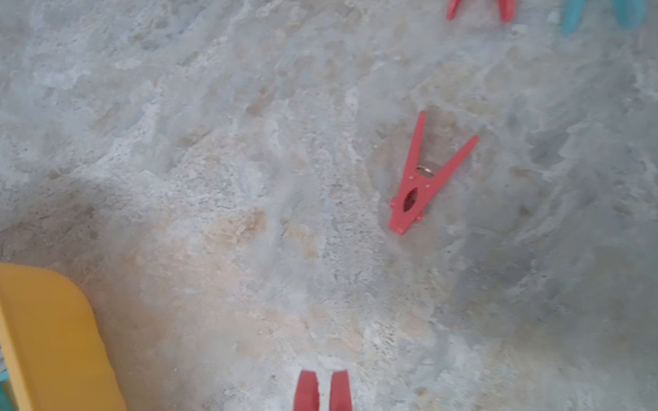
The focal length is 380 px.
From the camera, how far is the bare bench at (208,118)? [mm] 220
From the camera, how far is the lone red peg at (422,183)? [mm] 179
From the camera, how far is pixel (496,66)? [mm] 194
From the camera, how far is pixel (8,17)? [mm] 264
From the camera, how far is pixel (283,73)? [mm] 216
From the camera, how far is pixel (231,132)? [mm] 216
